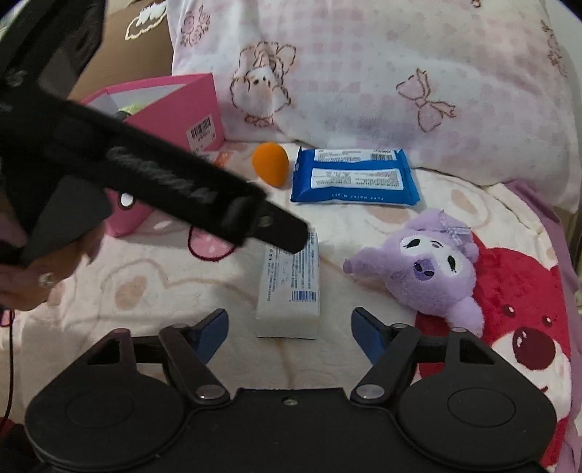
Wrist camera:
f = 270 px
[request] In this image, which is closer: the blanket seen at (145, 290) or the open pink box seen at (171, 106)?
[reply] The blanket
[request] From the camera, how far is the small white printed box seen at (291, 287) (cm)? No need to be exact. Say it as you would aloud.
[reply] Eighteen centimetres
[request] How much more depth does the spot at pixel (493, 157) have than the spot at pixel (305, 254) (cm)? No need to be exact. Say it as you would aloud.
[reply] Four centimetres
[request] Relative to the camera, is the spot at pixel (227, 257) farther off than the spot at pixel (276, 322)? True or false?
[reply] True
